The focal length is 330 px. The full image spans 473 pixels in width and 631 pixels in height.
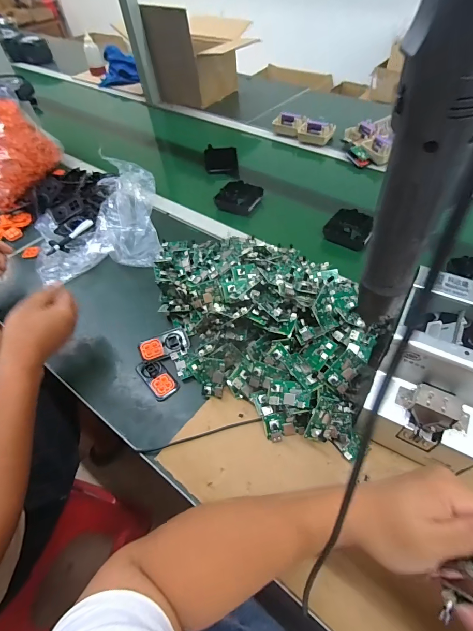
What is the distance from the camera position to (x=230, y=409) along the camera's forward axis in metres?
0.45

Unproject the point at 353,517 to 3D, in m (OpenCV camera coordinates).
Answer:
(0.098, 0.169, 0.259)

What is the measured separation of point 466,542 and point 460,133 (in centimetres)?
25.1

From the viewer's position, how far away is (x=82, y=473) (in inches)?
43.80

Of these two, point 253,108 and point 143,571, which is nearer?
point 143,571

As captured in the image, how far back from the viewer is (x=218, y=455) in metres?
0.41

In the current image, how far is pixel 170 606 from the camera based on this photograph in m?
0.29

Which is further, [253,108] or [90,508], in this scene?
[253,108]

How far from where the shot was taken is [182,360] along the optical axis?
50.4 centimetres

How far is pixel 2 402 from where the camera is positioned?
1.307ft

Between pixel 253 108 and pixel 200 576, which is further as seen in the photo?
pixel 253 108

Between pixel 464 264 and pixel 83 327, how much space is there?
0.67 metres

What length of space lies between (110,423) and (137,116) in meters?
1.68

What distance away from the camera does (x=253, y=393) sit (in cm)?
44.3

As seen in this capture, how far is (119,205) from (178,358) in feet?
1.41

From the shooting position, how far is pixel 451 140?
13.4cm

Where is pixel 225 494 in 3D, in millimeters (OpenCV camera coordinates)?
(-12, 215, 382)

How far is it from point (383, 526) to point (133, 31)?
142.2cm

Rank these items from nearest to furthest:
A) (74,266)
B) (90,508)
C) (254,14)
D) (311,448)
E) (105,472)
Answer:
(311,448), (74,266), (90,508), (105,472), (254,14)

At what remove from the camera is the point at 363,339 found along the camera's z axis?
0.43 metres

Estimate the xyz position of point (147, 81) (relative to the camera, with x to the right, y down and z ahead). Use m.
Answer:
(-0.306, -0.815, 1.186)

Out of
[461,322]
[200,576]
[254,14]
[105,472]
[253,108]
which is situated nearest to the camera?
[200,576]

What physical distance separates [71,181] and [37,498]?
678 mm
